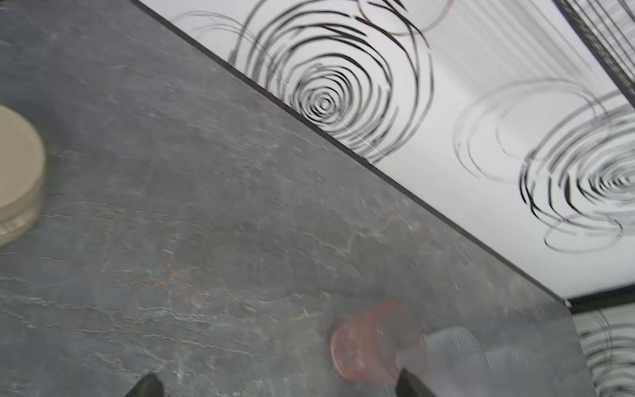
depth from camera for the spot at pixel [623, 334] 812 millimetres
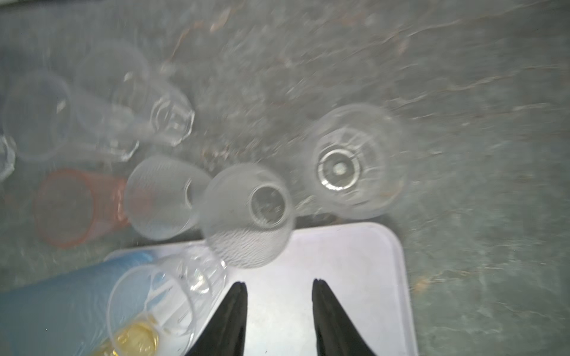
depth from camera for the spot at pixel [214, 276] 256 millimetres
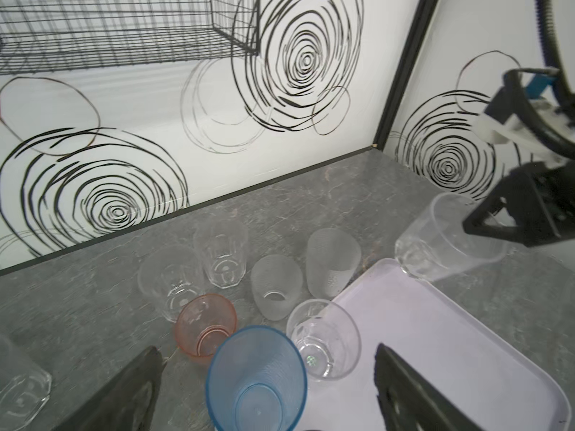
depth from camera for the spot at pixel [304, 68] 546 millimetres
